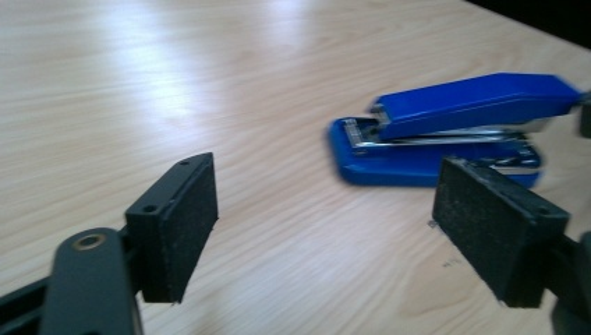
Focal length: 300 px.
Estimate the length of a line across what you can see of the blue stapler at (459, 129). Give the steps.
Physical size ≈ 13.1 cm
Edges: (329, 129), (538, 129)
Size in pixels = 538 − 329 = 209 px
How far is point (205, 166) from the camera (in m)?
0.090
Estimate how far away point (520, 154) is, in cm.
18.6
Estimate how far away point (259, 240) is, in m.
0.139
